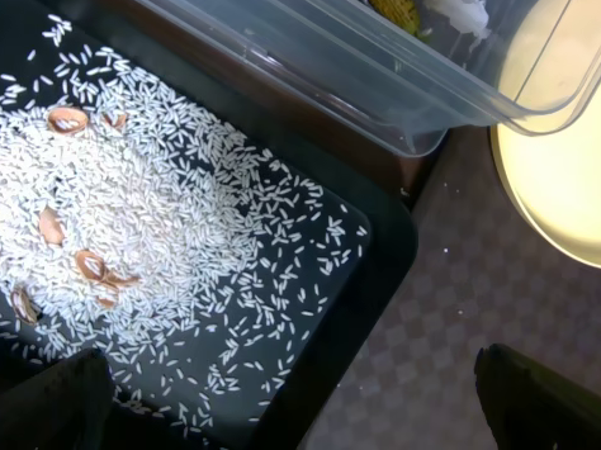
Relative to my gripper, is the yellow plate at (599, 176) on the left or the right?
right
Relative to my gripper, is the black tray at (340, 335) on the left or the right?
right
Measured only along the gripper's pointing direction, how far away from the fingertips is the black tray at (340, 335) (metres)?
0.112
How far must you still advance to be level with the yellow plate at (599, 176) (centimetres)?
18.0
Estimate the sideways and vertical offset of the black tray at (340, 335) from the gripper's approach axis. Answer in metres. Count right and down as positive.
(0.029, 0.088)
